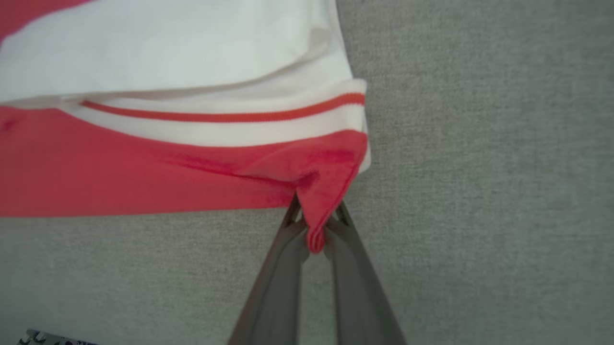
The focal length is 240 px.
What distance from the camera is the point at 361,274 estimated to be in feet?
0.200

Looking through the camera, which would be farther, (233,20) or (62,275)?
(62,275)

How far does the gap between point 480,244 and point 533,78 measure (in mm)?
67

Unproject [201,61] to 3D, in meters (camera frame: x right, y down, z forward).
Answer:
(-0.042, -0.044, 0.093)

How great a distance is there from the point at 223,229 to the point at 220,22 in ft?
0.293

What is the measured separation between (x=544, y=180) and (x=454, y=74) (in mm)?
53

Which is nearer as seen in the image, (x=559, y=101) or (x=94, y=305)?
(x=559, y=101)

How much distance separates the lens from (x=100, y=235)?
11.9 cm

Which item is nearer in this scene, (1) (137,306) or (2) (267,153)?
(2) (267,153)

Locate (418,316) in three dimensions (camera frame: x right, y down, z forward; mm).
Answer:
(48, 62, 99)

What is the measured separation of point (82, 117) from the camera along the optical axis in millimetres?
106

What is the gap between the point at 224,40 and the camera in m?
0.095

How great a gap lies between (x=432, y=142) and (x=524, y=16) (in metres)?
0.060

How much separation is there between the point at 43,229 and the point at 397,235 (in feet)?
0.618

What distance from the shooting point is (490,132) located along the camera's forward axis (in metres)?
0.089

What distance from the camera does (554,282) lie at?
8.9cm

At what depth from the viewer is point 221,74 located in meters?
0.092

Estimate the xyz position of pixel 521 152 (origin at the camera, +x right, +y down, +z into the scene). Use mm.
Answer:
(83, -8, 88)

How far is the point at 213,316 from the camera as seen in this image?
0.380 feet

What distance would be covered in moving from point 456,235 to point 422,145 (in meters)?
0.038

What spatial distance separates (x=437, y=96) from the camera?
3.57 inches
